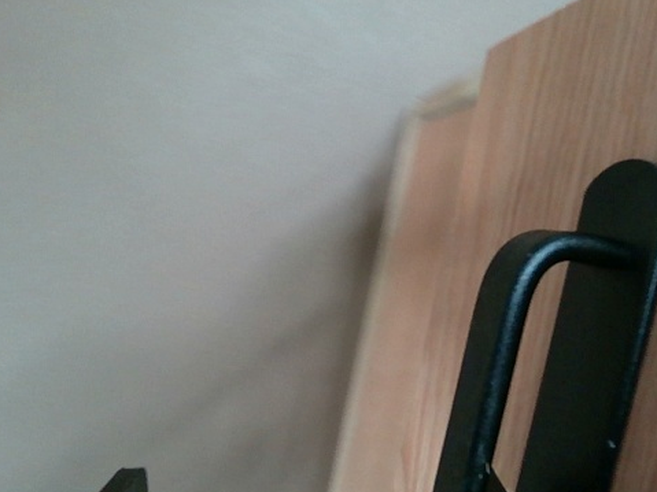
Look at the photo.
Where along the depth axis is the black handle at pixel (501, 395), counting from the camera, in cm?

roughly 12.2 centimetres

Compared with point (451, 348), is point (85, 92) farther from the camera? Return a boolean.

true

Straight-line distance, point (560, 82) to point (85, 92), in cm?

roughly 27.2 centimetres

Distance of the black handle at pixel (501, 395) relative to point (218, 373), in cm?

roughly 27.2 centimetres

